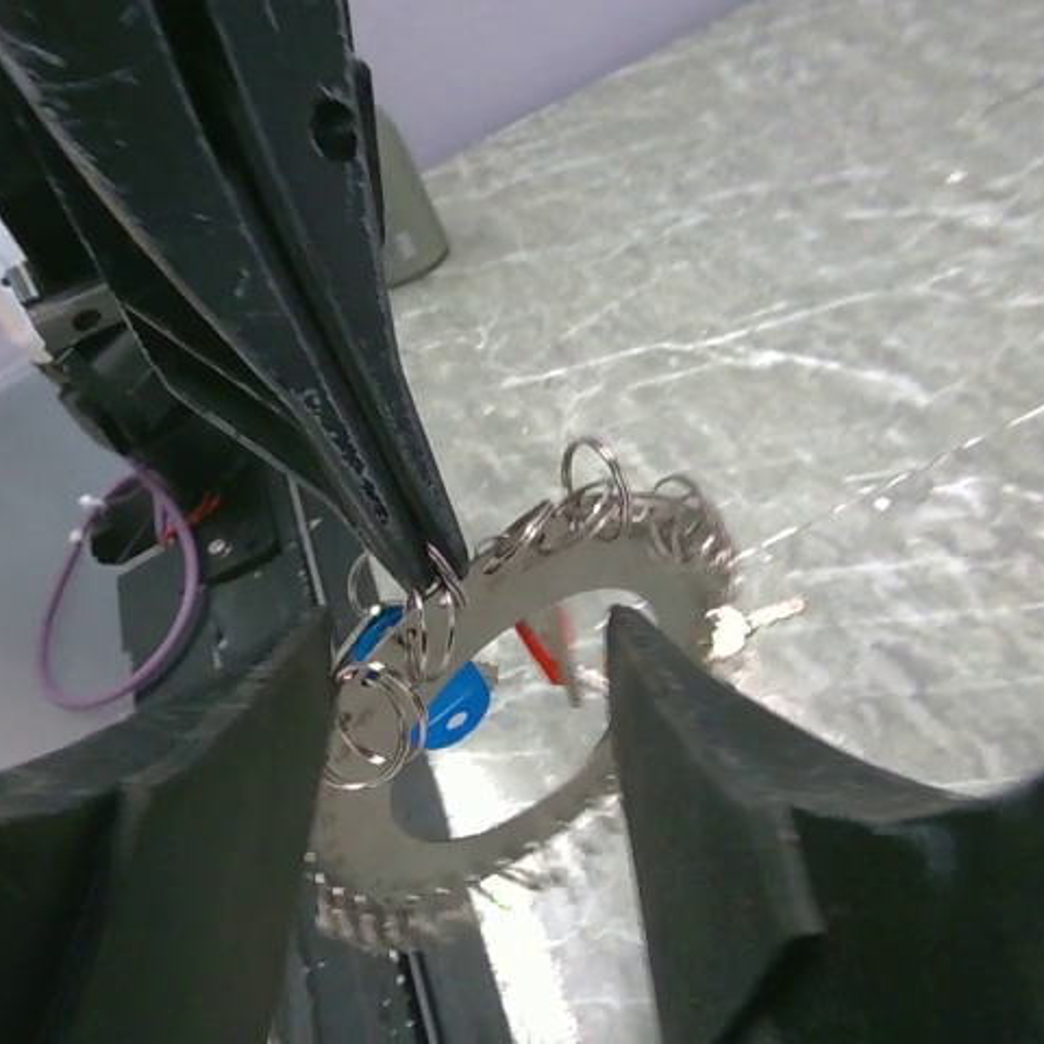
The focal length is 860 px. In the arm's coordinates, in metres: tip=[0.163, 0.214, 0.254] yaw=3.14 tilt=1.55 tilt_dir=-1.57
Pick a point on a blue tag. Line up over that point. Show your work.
Blue tag: at (460, 707)
Going straight down, the gripper lands at: (700, 942)
Offset right in the picture ≈ -0.017 m
Offset up in the picture ≈ 0.005 m
Picture right, in the arm's axes = (cos(yaw), sin(yaw)) = (cos(3.14), sin(3.14)) = (-1.000, 0.002)
Picture up, in the arm's axes = (-sin(yaw), cos(yaw)) = (-0.002, -1.000)
Move = offset right × picture right + offset up × picture up = -0.017 × (-1.000, 0.002) + 0.005 × (-0.002, -1.000) = (0.017, -0.005) m
Target = tip + move = (0.163, 0.214) + (0.017, -0.005) = (0.180, 0.209) m
Length of the move = √(0.017² + (-0.005)²) = 0.018 m
Lined up to begin with (within 0.02 m)? 0.018 < 0.02, so yes
